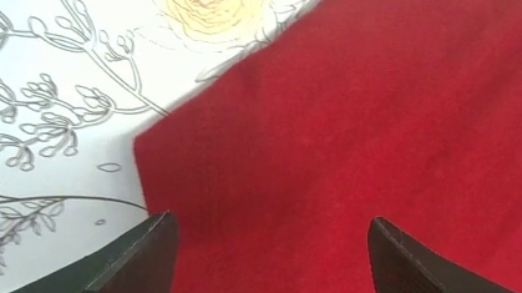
**Question:** how far ahead of the gripper tips is the red cloth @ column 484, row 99 along its axis
Use centimeters.
**Answer:** 6.7 cm

**Question:** Looking at the image, is the red cloth situated on the gripper's left or right?
**Answer:** right

